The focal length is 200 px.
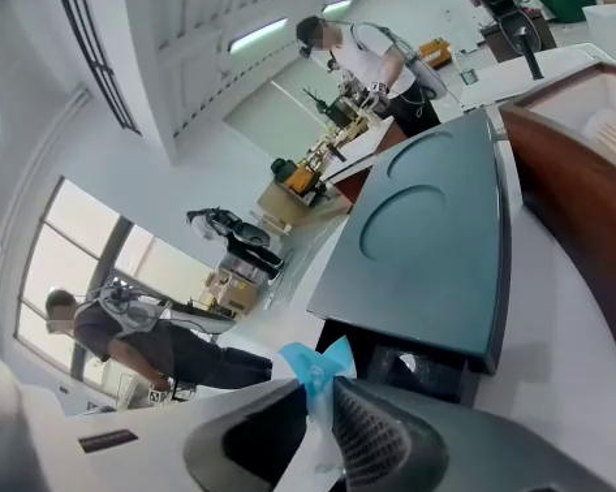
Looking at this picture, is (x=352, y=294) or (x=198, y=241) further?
(x=198, y=241)

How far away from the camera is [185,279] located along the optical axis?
3549 mm

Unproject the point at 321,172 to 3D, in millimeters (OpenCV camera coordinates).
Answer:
(261, -1553, 4124)

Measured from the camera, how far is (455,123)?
166mm

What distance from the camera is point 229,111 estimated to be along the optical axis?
13.184 feet

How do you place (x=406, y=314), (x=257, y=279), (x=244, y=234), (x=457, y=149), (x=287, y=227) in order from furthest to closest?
1. (x=287, y=227)
2. (x=257, y=279)
3. (x=244, y=234)
4. (x=457, y=149)
5. (x=406, y=314)

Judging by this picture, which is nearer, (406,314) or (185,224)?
(406,314)

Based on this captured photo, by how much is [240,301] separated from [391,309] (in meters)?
3.328

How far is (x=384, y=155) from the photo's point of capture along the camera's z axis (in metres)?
0.242

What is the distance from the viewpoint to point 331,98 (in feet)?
16.213

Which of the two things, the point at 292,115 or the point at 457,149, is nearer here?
the point at 457,149

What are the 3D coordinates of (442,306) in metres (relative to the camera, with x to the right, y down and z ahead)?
(0.073, 0.031, 0.091)

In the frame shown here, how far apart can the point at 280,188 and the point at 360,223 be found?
13.978 feet

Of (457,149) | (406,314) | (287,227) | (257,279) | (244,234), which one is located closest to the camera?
(406,314)

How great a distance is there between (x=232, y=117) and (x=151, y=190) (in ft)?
7.542

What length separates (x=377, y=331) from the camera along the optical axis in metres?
0.116

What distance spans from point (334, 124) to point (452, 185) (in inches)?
237.58

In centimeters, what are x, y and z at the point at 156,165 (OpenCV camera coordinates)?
(-284.3, -160.7, 325.2)

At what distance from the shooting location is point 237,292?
3.109 metres

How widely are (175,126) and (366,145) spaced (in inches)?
144.28

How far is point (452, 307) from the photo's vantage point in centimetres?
8.5

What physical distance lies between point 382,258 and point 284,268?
271.2 centimetres

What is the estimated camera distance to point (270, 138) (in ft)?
14.411
